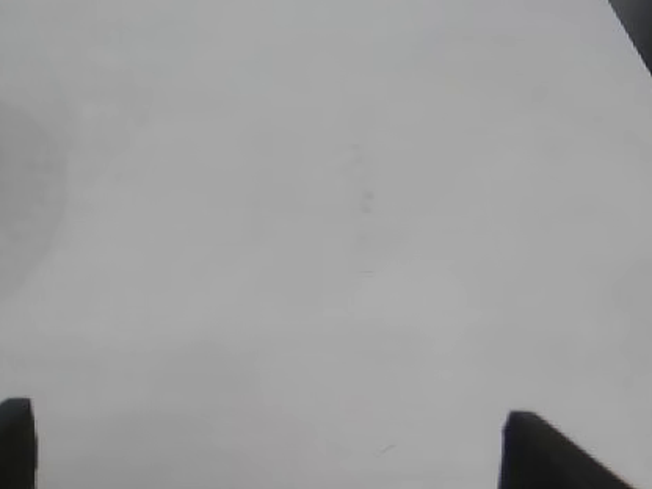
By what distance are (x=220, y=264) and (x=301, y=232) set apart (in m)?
0.051

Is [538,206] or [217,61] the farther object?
[217,61]

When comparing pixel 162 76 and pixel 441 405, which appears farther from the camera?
pixel 162 76

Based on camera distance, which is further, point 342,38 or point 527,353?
point 342,38

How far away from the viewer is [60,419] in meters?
0.371

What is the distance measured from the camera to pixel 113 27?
591 mm

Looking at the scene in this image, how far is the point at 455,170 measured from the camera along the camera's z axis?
49.7 cm

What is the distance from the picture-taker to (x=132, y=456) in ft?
1.183

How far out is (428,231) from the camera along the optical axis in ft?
1.516

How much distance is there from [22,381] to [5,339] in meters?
0.029

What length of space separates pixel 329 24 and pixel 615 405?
13.61 inches

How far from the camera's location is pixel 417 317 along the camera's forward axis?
421 millimetres

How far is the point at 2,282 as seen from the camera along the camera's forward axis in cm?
42.5

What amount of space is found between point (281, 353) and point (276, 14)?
307mm

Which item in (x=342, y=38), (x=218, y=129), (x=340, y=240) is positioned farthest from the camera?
(x=342, y=38)

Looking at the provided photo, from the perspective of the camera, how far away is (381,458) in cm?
36.6

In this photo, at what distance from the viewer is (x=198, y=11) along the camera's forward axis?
0.609 meters

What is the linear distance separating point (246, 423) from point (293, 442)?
0.024 m

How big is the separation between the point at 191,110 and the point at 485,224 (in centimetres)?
20.5

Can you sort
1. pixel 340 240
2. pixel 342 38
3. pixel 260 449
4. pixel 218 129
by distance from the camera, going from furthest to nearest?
pixel 342 38
pixel 218 129
pixel 340 240
pixel 260 449

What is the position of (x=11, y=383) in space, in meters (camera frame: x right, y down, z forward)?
(-0.153, 0.068, 0.384)

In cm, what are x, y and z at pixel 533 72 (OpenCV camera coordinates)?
(14.2, -11.8, 56.6)

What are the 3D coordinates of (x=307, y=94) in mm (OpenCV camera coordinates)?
(-12, -101, 544)
